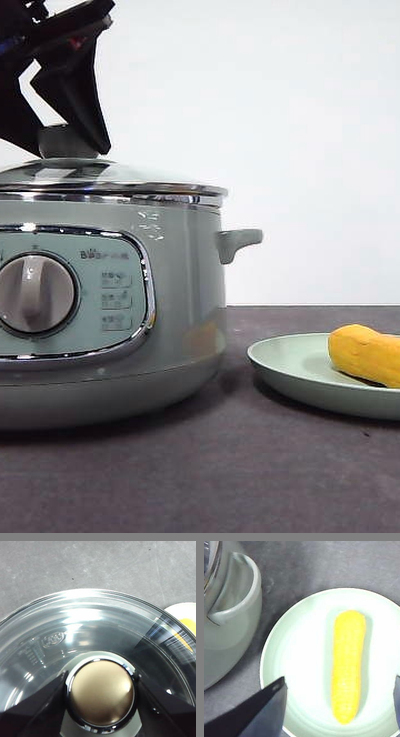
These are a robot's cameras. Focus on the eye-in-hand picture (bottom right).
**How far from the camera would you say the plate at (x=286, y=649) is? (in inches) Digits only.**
14.2

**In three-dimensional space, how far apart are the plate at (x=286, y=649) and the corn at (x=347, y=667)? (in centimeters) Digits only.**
9.1

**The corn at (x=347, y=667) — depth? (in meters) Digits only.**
0.317

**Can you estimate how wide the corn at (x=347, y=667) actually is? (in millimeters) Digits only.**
33

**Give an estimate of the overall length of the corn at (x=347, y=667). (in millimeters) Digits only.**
131

